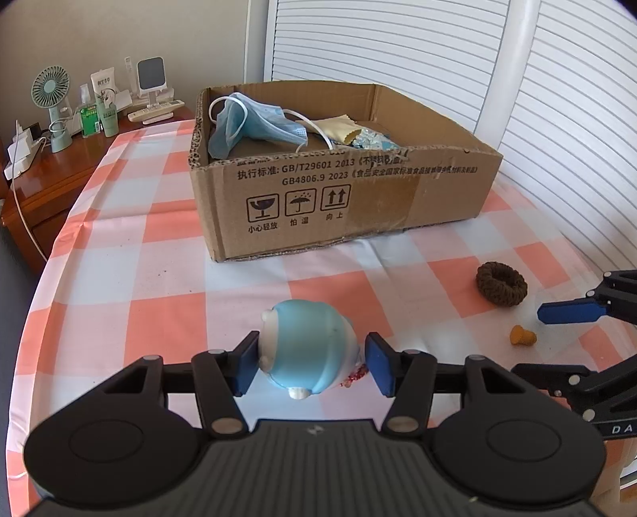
What's the range from the camera to pixel (307,403) (inches)? Leave out the unit. 5.6
Can you tell if pixel (326,459) is more than 3 in away from the camera? no
What is the distance between the camera and pixel (560,342) (inches)? Leave out the unit. 6.9
How far do you reckon pixel (560,342) is from pixel (148,386) (inches)? Leave out the unit. 10.7
What's the distance to pixel (208,410) from the camera position (inches)? Leave out the unit. 2.4
Between pixel (307,403) and pixel (208,410), how far is it (inches)? Leave out the unit. 3.6
Which is farther away in this picture, pixel (249,359) or pixel (160,84)? pixel (160,84)
Depth to pixel (148,386), please. Answer in inches. Leave out the unit. 2.8
